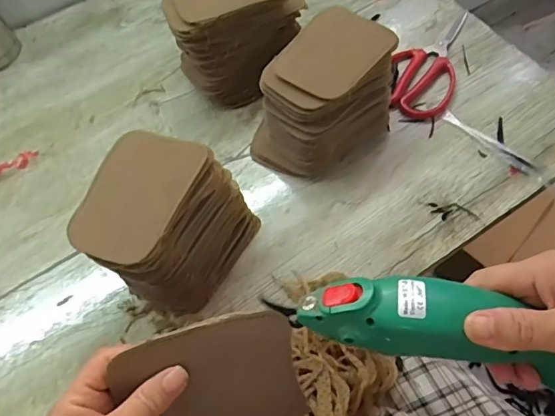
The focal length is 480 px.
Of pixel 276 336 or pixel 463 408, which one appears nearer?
pixel 276 336

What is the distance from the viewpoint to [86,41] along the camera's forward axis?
2.259 feet

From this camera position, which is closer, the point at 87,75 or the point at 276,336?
the point at 276,336

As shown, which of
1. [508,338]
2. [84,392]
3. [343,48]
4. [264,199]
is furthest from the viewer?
[264,199]

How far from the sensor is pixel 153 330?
461mm

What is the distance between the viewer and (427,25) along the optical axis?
2.070ft

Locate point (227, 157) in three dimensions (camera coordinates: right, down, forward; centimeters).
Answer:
(-5.6, -5.7, 55.6)

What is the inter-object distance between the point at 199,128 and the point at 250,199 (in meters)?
0.122

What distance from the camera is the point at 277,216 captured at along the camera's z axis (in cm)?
50.9

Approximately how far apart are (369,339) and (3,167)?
0.498m

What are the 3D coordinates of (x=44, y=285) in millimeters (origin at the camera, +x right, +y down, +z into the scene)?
(-233, 78, 502)

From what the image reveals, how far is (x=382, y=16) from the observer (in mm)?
649

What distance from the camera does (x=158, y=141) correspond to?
428 millimetres

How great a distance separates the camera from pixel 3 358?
462 millimetres

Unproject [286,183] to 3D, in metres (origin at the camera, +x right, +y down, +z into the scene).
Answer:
(0.011, -0.027, 0.530)

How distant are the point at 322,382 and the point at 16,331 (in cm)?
29.6

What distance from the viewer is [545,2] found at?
1.423 m

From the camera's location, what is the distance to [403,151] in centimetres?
53.5

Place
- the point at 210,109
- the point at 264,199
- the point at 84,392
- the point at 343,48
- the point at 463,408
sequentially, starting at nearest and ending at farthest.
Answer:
1. the point at 84,392
2. the point at 463,408
3. the point at 343,48
4. the point at 264,199
5. the point at 210,109

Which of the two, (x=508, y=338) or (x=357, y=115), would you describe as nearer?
(x=508, y=338)

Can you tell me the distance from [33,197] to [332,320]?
421mm

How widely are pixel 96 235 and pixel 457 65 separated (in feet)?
1.509

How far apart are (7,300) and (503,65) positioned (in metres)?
0.612
